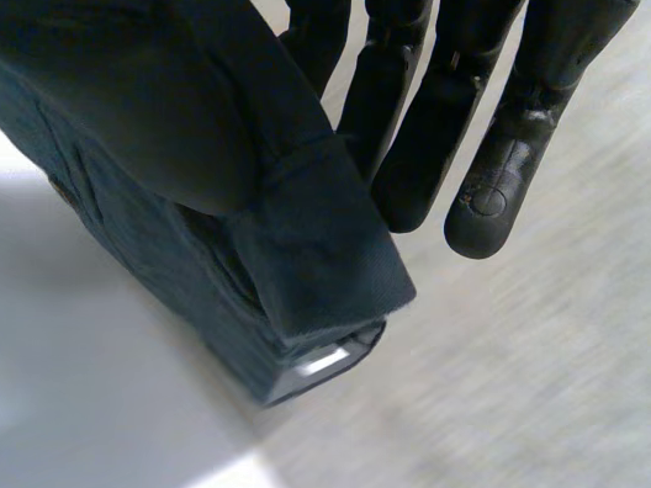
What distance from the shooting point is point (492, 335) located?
52.4 centimetres

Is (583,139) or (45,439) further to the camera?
(583,139)

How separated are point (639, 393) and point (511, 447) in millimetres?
142

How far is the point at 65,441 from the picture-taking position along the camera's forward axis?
0.350 m

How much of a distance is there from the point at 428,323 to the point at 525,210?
163 millimetres

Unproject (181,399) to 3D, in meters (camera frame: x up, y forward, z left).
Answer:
(-0.169, 0.524, 0.155)

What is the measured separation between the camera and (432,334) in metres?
0.535

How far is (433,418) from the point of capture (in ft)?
1.729

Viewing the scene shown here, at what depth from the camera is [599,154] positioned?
0.520 metres

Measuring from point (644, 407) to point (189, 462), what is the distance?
18.08 inches

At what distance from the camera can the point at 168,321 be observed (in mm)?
597

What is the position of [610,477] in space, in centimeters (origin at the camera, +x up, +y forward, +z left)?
(-24.0, 49.2, -29.3)

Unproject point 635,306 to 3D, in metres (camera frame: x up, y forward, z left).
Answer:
(-0.065, 0.501, -0.323)

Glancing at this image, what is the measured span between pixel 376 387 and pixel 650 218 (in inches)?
13.47

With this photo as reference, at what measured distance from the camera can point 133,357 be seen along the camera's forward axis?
498 mm

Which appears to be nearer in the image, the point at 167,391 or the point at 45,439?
the point at 45,439

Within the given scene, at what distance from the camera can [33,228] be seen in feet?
1.642

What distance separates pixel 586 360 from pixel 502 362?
3.35 inches

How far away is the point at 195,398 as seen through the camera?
55.1cm

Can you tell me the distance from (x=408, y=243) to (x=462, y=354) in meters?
0.135

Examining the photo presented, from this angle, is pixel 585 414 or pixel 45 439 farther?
pixel 585 414
